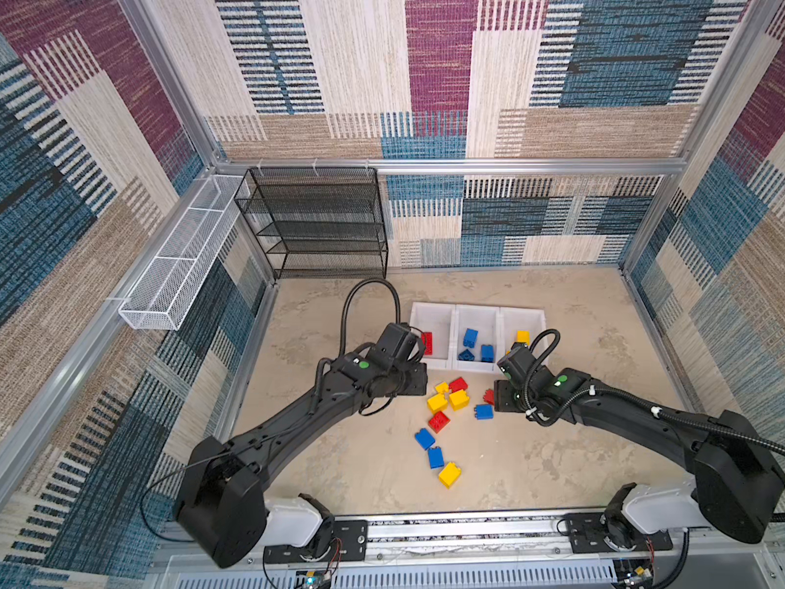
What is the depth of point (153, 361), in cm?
75.2
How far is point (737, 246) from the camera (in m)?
0.812
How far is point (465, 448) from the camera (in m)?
0.860
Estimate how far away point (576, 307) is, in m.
1.128
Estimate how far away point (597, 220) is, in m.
1.131
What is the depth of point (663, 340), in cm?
109.4
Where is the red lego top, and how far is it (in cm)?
(459, 384), 95.2 cm
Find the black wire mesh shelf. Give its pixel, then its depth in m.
(305, 223), 1.113 m
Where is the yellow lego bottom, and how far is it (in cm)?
(450, 473), 81.0 cm
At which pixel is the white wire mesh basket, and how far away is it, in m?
(163, 298), 0.712 m
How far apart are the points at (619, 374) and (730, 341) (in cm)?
25.3
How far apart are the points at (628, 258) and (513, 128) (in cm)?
60.8
